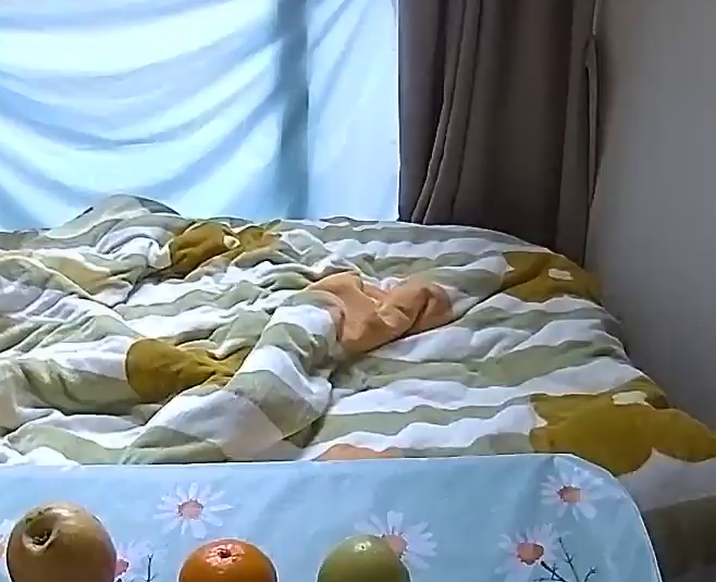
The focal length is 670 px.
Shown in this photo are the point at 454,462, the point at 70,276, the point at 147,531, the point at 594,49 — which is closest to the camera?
the point at 147,531

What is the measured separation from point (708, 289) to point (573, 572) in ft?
2.623

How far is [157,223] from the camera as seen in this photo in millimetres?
1367

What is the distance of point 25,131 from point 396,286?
1.046m

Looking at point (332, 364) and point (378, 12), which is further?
point (378, 12)

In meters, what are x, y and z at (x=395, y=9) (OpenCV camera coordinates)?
(0.104, -0.700, 1.543)

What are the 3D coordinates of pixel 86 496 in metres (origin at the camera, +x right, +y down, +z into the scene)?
(-0.206, 0.151, 0.460)

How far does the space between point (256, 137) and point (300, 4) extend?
1.169ft

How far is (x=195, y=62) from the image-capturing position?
5.037 feet

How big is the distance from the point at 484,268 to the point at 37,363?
2.565ft

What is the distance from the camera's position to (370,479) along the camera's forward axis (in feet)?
1.620

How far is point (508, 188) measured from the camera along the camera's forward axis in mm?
1585

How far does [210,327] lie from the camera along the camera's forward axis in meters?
1.057

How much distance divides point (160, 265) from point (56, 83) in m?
0.654

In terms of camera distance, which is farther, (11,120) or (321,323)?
(11,120)

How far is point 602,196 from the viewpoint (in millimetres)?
1435

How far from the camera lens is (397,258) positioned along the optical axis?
1.315 m

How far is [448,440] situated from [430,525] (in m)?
0.318

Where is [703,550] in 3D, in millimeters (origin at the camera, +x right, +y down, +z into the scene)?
(373, 249, 600)

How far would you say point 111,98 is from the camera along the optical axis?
1.535 metres

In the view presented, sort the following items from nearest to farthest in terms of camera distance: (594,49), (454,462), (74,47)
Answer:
(454,462) → (594,49) → (74,47)

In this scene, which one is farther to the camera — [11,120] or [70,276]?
[11,120]

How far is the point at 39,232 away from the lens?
141.4 centimetres
